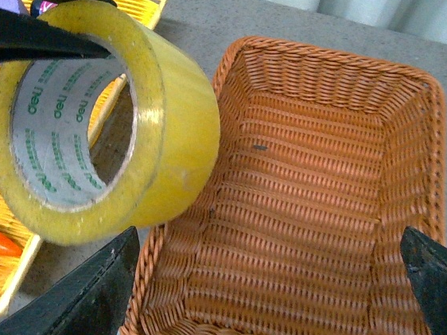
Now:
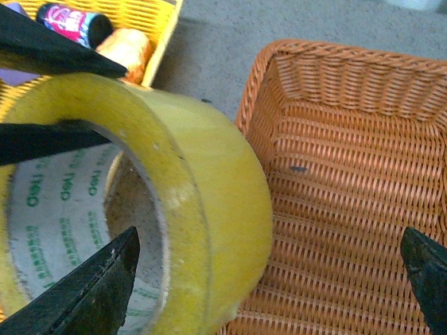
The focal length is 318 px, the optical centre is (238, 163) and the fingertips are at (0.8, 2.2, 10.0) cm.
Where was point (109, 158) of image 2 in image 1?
[95, 92]
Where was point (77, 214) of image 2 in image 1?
[65, 133]
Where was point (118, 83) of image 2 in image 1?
[111, 5]
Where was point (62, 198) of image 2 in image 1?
[55, 115]
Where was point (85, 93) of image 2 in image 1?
[85, 13]
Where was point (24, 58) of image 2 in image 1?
out of view
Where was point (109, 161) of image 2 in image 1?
[95, 94]
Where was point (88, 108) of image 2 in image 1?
[86, 24]
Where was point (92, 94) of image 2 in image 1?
[90, 13]
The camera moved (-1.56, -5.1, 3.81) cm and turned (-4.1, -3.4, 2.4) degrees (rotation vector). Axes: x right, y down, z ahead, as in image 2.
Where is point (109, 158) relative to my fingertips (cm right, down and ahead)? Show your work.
Same point in image 1: (95, 92)
Lens distortion: small
Corrected for the turn = (95, 92) rotated by (4.1, 3.4, -2.4) degrees = (112, 75)
Disparity in y = 75 - 158 = -83 px
Pixels from centre = 75 - 163 = -88 px
Depth = (focal length * move down - pixels from centre * move ahead) / disparity = (318 * (-5.1) - (-88) * 3.81) / (-83) = (-1621.8 - (-335.28)) / (-83) = -1286.52 / (-83) = 15.5 cm
Right of the camera = (x - centre x) * depth / focal length = (109 - 238) * 15.5 / 318 = -6.3 cm
Down from the camera = (y - centre y) * depth / focal length = (158 - 163) * 15.5 / 318 = -0.2 cm
From the fingertips = (right, down, depth) - fingertips = (-6.3, -0.2, 15.5) - (0.8, 2.2, 10.0) = (-7.1, -2.4, 5.5) cm
Between the fingers? no
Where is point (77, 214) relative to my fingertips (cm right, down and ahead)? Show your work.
Same point in image 1: (65, 133)
Lens distortion: small
Corrected for the turn = (65, 133) rotated by (4.1, 3.4, -2.4) degrees = (86, 118)
Disparity in y = 118 - 214 = -96 px
Pixels from centre = 118 - 163 = -45 px
Depth = (focal length * move down - pixels from centre * move ahead) / disparity = (318 * (-5.1) - (-45) * 3.81) / (-96) = (-1621.8 - (-171.45)) / (-96) = -1450.35 / (-96) = 15.1 cm
Right of the camera = (x - centre x) * depth / focal length = (77 - 238) * 15.1 / 318 = -7.6 cm
Down from the camera = (y - centre y) * depth / focal length = (214 - 163) * 15.1 / 318 = 2.4 cm
From the fingertips = (right, down, depth) - fingertips = (-7.6, 2.4, 15.1) - (0.8, 2.2, 10.0) = (-8.4, 0.2, 5.1) cm
Between the fingers? no
